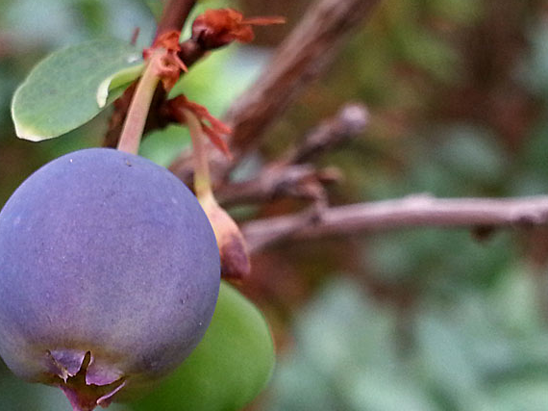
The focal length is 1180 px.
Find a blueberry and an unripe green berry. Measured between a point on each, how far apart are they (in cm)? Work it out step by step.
Blueberry: pixel (98, 275), depth: about 4.8 cm
Unripe green berry: pixel (213, 370), depth: about 5.7 cm
Gap across the image: about 0.7 cm
Depth gap = 5.7 - 4.8 = 0.9 cm
Total distance = sqrt(gap across the image^2 + depth gap^2) = sqrt(0.7^2 + 0.9^2) = 1.1 cm
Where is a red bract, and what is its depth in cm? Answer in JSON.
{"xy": [227, 27], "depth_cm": 5.6}
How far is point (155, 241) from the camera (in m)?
0.049
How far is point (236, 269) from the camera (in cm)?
5.7
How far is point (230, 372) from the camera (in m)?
0.058
